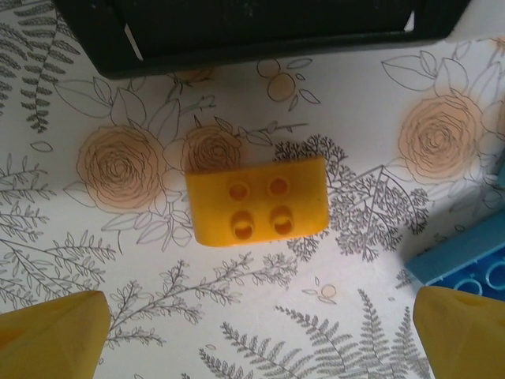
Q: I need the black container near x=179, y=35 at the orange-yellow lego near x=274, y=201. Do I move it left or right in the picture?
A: Right
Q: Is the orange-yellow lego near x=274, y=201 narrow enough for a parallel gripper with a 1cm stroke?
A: No
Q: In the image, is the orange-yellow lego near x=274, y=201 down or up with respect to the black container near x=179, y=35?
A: Down
